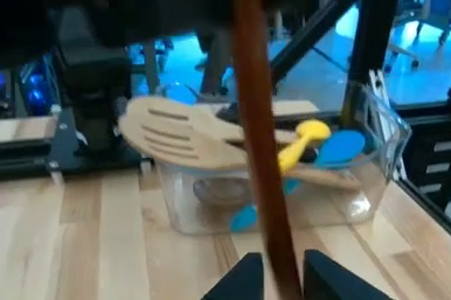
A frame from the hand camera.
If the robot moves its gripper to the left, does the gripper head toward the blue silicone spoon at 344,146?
no
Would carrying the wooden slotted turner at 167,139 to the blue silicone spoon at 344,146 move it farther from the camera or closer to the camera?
farther
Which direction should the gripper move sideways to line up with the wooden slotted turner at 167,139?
left
